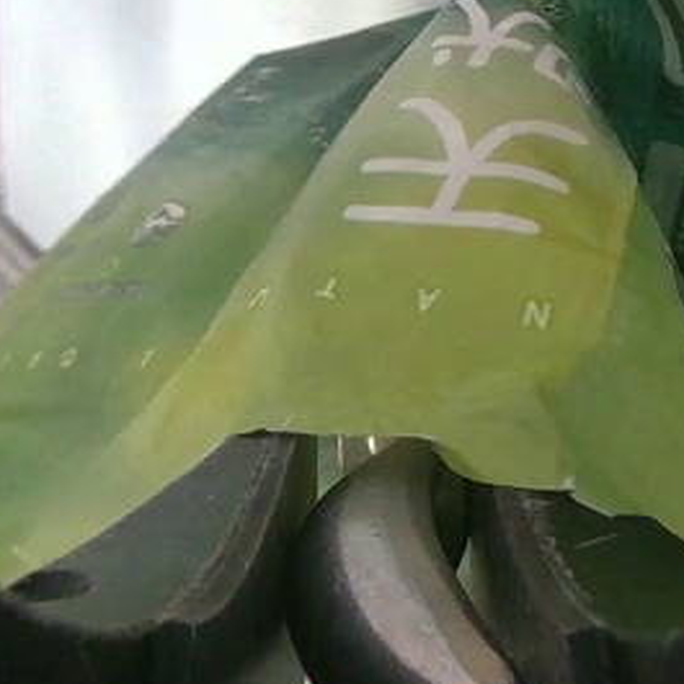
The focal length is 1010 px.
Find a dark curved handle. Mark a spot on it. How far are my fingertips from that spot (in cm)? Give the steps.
Where the fingertips would meet: pixel (393, 389), depth ≈ 14.9 cm
Dark curved handle: pixel (398, 654), depth ≈ 8.8 cm
Forward = object depth - fingertip depth = 8.8 - 14.9 = -6.1 cm
Right of the fingertips ≈ 0.1 cm
Down from the fingertips ≈ 1.6 cm
Straight-line distance = sqrt(forward^2 + right^2 + down^2) = sqrt((-6.1)^2 + 0.1^2 + 1.6^2) = 6.3 cm
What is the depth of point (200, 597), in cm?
7.0
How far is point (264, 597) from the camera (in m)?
0.085
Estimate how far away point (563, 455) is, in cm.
10.7
